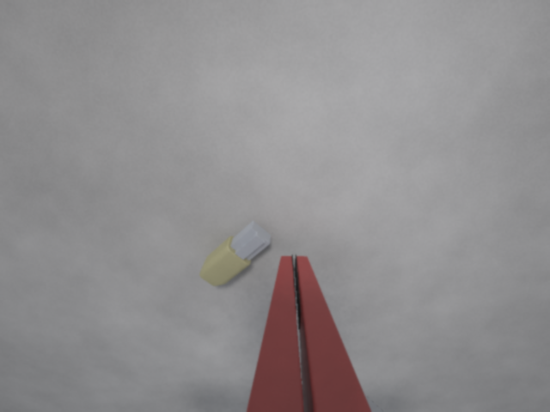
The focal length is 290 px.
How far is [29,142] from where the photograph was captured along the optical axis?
124mm

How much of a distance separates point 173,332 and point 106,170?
0.110m

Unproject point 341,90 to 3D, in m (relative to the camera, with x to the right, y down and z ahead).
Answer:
(0.025, -0.043, 0.109)

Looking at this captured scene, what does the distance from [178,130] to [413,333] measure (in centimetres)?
17.2

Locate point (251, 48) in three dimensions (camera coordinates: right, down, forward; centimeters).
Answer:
(-0.8, -5.6, 10.3)

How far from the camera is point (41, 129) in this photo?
0.397ft

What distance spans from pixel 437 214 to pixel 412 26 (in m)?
0.079

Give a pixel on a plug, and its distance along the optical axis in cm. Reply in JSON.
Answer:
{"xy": [234, 255], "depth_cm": 13.5}

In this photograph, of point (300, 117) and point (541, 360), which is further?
point (541, 360)

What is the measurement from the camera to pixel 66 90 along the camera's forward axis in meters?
0.113

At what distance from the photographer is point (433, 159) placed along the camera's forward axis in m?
0.121

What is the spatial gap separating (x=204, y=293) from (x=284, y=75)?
121mm

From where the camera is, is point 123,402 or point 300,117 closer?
point 300,117

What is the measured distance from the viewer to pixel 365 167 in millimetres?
124

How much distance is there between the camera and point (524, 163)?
120 mm

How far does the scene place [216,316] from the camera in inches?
6.83

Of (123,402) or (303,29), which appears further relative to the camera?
(123,402)

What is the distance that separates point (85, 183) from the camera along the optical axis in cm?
13.3
